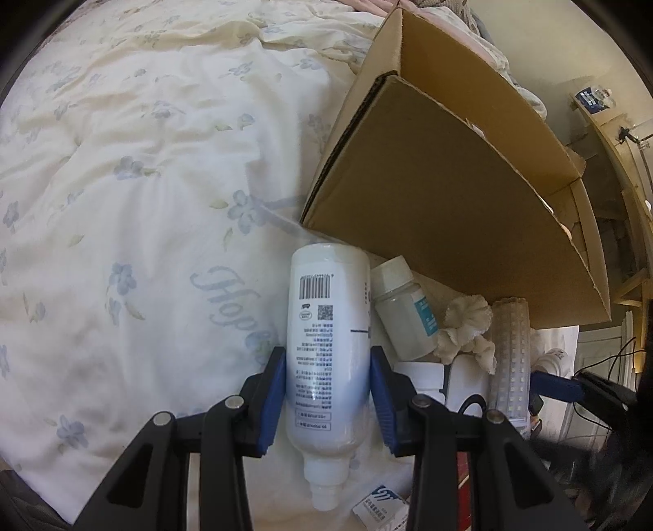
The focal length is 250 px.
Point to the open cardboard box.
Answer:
(449, 196)

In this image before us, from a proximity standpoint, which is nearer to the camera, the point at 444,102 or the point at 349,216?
the point at 349,216

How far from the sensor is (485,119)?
20.9cm

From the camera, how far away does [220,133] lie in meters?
0.150

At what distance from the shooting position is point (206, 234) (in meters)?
0.137

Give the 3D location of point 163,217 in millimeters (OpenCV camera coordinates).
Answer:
(-101, -40, 127)

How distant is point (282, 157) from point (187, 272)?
0.101 metres

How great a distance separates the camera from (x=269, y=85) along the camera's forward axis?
174 mm

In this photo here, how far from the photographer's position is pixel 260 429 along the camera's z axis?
0.065 m

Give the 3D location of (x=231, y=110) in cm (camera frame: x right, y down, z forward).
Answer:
(-7.7, -13.9, 15.7)

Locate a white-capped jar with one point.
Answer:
(403, 310)

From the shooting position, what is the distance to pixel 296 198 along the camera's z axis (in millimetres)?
157

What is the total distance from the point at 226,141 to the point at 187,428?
0.577ft

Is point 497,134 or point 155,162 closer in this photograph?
point 155,162

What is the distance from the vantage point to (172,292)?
0.407ft

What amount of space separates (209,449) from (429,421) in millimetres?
63

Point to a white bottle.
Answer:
(328, 326)

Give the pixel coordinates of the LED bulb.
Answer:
[509, 351]

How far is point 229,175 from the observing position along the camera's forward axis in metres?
0.147

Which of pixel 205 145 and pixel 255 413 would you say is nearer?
pixel 255 413

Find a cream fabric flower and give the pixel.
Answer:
(465, 326)

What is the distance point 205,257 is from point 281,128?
0.377ft
